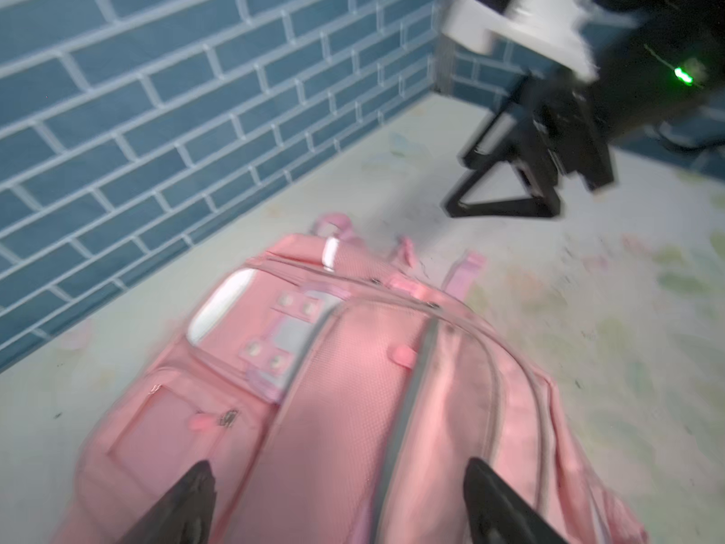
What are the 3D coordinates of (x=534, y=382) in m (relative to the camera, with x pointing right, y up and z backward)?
(0.128, -0.079, -0.236)

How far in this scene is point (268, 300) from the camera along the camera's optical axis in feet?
1.079

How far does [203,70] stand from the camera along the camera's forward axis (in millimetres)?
413

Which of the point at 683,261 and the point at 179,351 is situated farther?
the point at 683,261

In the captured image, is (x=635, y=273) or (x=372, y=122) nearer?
(x=635, y=273)

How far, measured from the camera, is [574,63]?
0.205 metres

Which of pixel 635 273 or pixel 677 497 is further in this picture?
pixel 635 273

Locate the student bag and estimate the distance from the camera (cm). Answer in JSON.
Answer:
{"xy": [335, 376], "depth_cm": 24.3}

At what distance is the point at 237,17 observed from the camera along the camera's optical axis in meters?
0.417

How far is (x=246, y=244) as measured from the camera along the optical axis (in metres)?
0.481

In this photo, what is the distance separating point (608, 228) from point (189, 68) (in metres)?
0.590

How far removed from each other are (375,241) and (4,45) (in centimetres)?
43.9

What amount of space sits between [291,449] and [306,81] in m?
0.526

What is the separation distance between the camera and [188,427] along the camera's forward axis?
25.9cm

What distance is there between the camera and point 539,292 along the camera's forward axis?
39.0 cm

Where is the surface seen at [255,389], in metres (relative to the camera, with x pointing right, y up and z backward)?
(-0.098, -0.100, -0.263)

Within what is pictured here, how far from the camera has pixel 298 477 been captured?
0.204m

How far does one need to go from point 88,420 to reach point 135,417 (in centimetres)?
11.6
